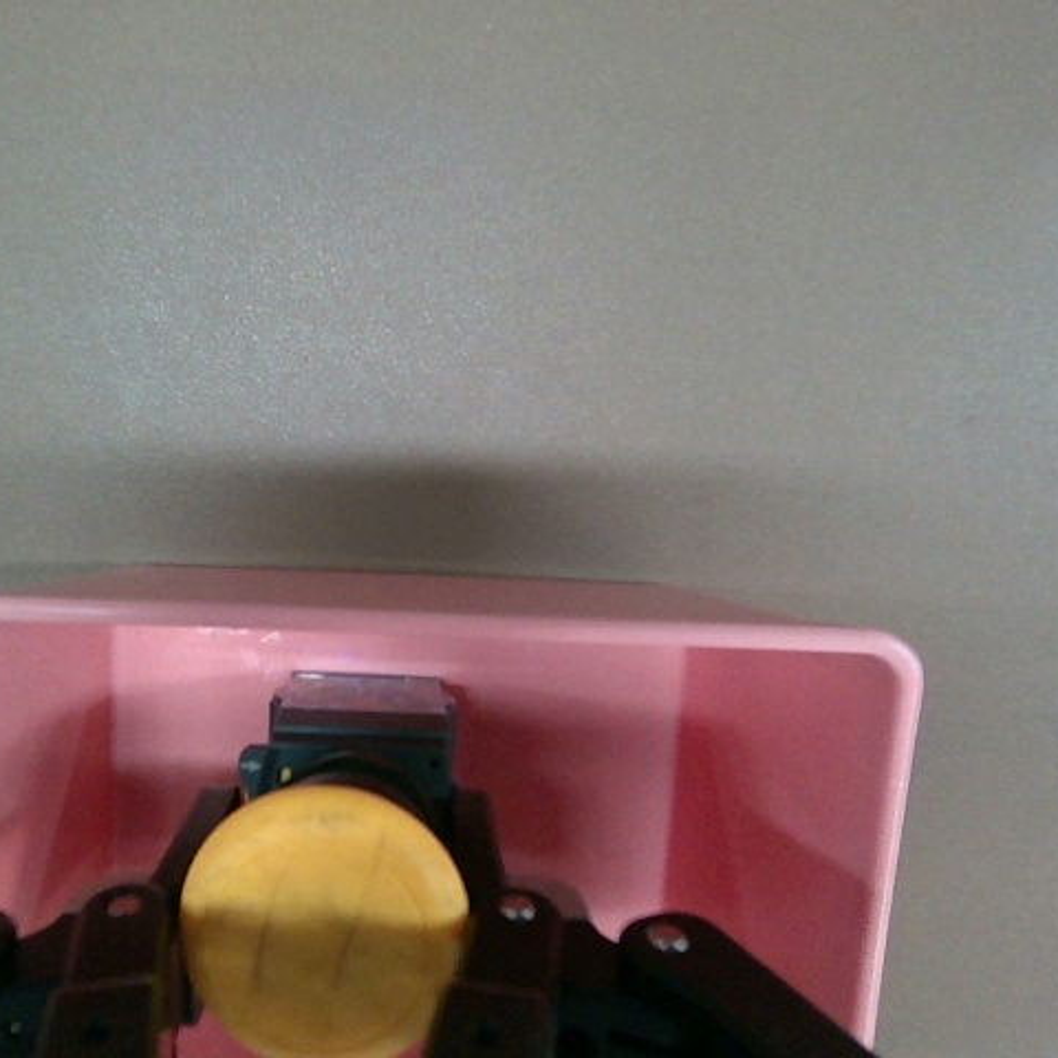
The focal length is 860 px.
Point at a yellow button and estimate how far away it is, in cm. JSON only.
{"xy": [322, 898], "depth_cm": 11.3}
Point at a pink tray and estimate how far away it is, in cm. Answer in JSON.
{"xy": [679, 750], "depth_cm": 19.4}
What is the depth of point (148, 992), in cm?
9.4
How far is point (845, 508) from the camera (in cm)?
19.0
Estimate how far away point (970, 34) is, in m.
0.178
